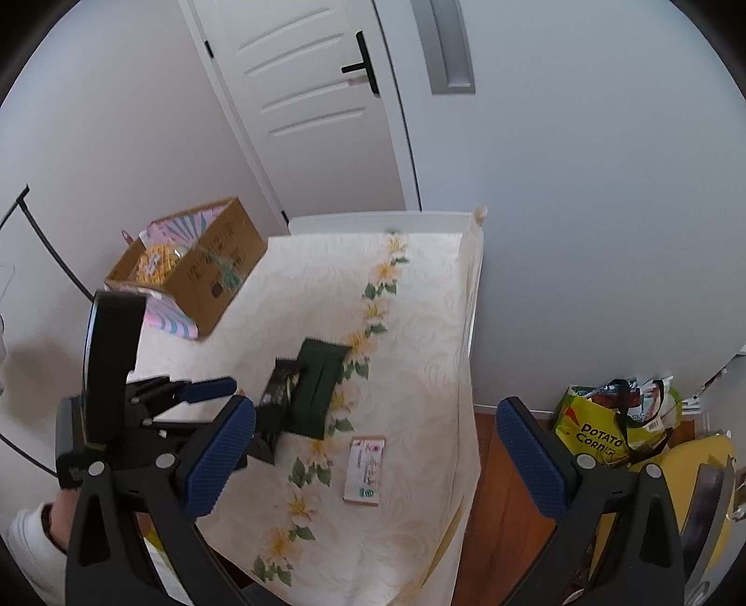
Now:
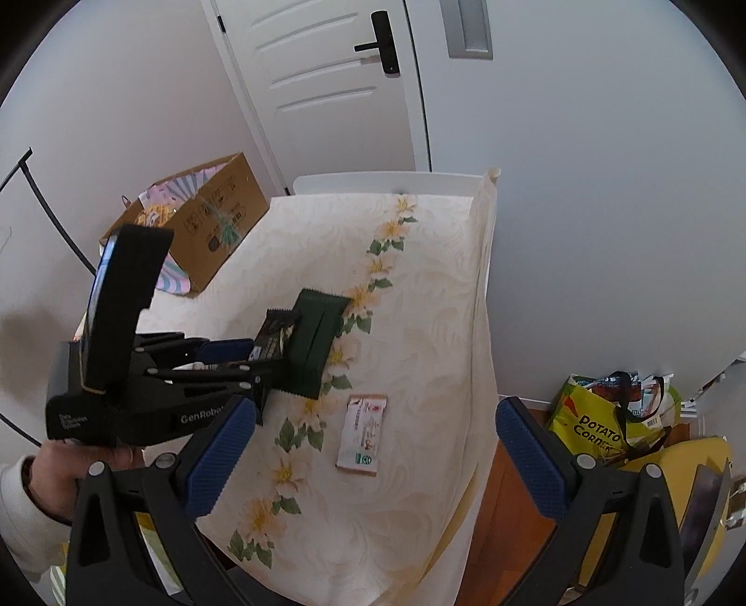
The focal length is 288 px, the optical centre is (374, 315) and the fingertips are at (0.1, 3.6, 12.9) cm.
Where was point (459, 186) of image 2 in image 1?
[448, 223]
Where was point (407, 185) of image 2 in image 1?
[398, 224]
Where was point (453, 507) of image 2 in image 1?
[443, 532]
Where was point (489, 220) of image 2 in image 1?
[476, 262]
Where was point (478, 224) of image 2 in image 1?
[466, 265]
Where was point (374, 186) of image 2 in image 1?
[366, 226]
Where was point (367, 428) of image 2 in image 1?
[368, 466]
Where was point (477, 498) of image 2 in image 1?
[462, 523]
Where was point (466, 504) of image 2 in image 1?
[452, 531]
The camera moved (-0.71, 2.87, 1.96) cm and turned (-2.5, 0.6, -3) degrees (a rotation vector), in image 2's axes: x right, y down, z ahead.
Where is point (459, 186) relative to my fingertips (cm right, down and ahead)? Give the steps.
Same point in image 1: (448, 223)
Lens distortion: too large to triangulate
Depth ≈ 28.0 cm
Right of the camera ≈ 9.3 cm
Down from the camera ≈ -13.9 cm
From the fingertips = (right, down, depth) − fingertips = (9.3, -13.9, 28.0) − (0.1, 3.6, 12.9) = (9.2, -17.5, 15.1) cm
Would the fingertips close on that exact spot? no
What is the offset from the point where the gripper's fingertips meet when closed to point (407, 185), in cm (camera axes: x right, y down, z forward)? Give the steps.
Same point in image 1: (398, 224)
Lens distortion: too large to triangulate
Depth ≈ 30.2 cm
Right of the camera ≈ 3.8 cm
Down from the camera ≈ -14.8 cm
From the fingertips = (right, down, depth) − fingertips = (3.8, -14.8, 30.2) − (0.1, 3.6, 12.9) = (3.7, -18.4, 17.3) cm
Would the fingertips close on that exact spot? no
